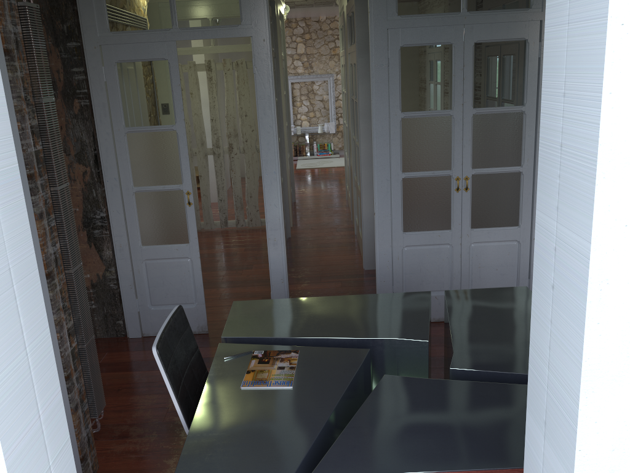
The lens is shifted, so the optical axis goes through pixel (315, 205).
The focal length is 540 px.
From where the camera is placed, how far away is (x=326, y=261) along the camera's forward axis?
18.6 feet

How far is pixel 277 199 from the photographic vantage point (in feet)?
13.0

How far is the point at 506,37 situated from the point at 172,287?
300cm

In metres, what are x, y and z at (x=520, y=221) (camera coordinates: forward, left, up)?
(4.02, -1.52, -0.11)

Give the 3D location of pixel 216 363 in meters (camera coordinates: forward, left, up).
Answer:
(2.51, 0.45, -0.72)

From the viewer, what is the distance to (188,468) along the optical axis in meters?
1.85

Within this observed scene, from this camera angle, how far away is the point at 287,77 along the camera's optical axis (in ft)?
25.6

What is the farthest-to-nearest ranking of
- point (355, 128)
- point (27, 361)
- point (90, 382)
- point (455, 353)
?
1. point (355, 128)
2. point (90, 382)
3. point (455, 353)
4. point (27, 361)

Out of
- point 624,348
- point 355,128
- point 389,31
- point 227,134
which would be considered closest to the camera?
point 624,348

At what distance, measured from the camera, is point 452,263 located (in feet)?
13.4

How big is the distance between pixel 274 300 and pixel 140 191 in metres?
1.45

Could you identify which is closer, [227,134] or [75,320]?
[75,320]

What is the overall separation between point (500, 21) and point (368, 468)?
3.00m

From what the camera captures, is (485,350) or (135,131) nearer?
(485,350)

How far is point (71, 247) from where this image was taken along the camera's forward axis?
8.43 feet

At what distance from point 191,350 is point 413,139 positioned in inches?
86.2

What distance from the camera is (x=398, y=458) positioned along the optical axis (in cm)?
184

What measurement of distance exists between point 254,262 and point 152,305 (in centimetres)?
169

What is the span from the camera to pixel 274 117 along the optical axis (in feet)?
12.5

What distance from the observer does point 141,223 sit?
13.2 feet

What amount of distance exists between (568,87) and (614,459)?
0.81 metres

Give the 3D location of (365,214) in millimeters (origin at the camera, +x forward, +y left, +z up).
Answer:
(5231, -487, -83)
